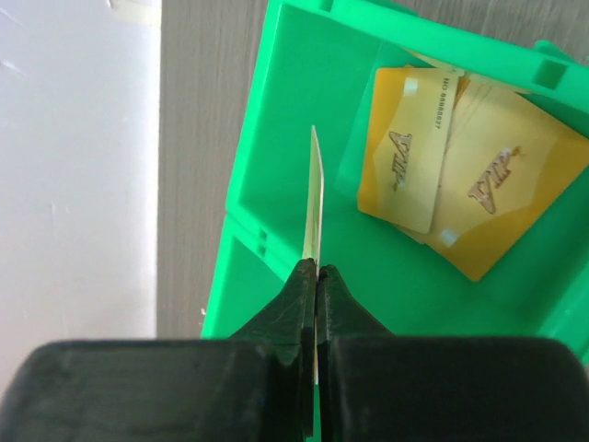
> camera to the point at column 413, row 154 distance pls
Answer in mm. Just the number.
207
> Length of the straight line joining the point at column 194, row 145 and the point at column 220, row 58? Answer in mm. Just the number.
87
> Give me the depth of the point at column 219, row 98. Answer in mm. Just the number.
343
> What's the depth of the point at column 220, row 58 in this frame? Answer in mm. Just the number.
333
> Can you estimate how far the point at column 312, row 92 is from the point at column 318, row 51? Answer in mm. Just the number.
20
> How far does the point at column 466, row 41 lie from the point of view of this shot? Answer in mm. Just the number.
115
